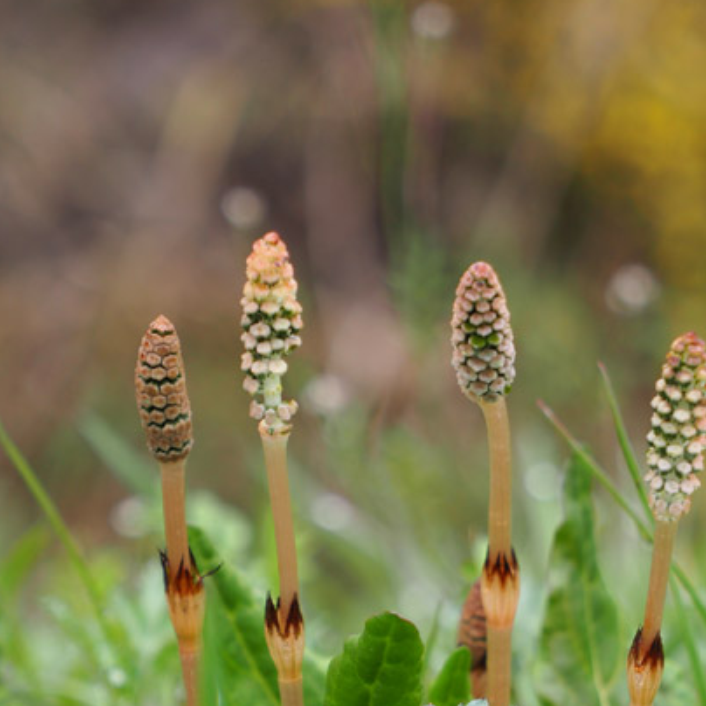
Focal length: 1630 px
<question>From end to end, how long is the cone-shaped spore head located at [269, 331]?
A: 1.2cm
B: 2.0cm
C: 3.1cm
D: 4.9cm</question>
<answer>C: 3.1cm</answer>
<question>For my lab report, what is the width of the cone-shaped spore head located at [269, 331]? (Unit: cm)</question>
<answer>0.9cm</answer>
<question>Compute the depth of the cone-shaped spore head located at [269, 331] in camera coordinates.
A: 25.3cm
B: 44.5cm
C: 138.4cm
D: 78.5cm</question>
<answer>A: 25.3cm</answer>
